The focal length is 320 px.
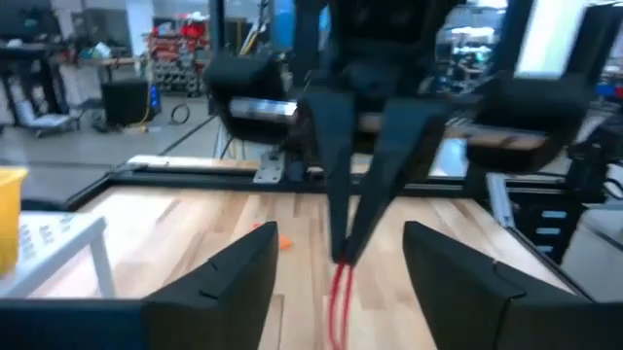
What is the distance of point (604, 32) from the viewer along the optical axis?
10.279 ft

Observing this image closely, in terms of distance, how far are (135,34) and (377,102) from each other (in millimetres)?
5191

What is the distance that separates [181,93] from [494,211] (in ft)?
16.34

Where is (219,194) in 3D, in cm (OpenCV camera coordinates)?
(-18.2, 3.2, 60.5)

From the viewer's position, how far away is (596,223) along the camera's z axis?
93.56 inches

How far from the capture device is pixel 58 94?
153.52 inches

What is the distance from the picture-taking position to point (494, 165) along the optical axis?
0.18 m

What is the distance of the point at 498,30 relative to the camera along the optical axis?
522mm

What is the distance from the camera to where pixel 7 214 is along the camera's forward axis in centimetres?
17.4

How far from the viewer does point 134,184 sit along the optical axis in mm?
618

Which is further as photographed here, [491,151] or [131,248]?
[131,248]

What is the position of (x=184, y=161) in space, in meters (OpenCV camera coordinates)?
(-0.300, -0.037, 0.727)

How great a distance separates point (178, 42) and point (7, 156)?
8.017ft

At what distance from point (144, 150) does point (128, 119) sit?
85.8 centimetres

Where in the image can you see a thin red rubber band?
(340, 293)

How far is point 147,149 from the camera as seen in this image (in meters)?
3.51

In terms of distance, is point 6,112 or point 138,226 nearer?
point 138,226

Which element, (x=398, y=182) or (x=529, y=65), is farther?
(x=529, y=65)
